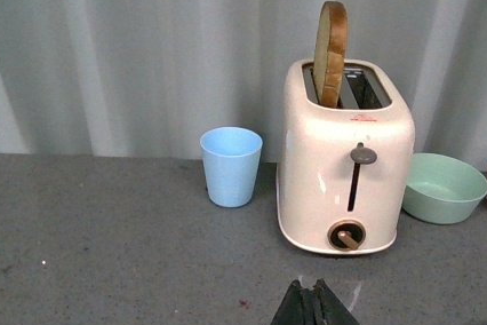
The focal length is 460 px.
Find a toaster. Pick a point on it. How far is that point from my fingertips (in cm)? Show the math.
Where the fingertips would meet: at (299, 297), depth: about 10.2 cm
Toaster: at (348, 151), depth: about 43.0 cm
Ahead = object depth - fingertip depth = 43.0 - 10.2 = 32.8 cm
Right of the fingertips: about 7.4 cm
Down from the fingertips: about -6.8 cm
Distance = sqrt(ahead^2 + right^2 + down^2) = sqrt(32.8^2 + 7.4^2 + (-6.8)^2) = 34.3 cm
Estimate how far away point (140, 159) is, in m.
0.699
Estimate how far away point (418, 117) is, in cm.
65.8
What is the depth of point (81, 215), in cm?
57.0
